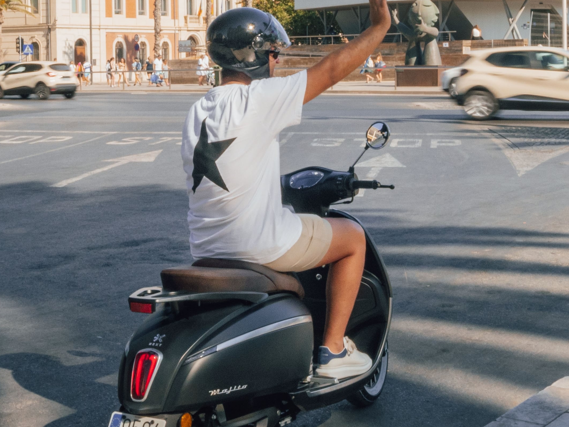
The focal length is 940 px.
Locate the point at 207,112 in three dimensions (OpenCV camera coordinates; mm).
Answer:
(-270, -355, 3283)

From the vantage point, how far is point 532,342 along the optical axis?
17.4ft

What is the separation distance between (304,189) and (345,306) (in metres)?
0.55

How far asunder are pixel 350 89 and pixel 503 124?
19075mm

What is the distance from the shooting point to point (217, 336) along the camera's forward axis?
3150 millimetres

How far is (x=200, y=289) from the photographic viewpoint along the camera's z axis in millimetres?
3160

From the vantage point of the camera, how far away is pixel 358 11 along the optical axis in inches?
2485

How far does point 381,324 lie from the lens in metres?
4.18

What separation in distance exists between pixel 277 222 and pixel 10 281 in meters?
3.86

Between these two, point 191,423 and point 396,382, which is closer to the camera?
point 191,423

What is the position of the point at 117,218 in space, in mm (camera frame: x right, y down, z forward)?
(-1657, 50, 9213)

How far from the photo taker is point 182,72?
168ft

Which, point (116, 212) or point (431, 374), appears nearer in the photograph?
point (431, 374)

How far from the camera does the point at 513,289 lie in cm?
648

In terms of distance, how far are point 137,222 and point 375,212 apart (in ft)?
7.79

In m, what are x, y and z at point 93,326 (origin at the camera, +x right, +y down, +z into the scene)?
(-1.15, 0.68, 5.57)

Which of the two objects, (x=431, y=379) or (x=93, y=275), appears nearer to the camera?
(x=431, y=379)

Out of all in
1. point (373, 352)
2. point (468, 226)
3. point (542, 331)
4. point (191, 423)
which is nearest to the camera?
point (191, 423)

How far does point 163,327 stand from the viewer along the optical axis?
3.17m

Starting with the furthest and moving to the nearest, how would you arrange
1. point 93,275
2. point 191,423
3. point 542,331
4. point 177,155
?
point 177,155 → point 93,275 → point 542,331 → point 191,423

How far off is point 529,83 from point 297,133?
223 inches

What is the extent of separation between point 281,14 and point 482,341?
240 ft

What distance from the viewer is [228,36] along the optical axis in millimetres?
3386
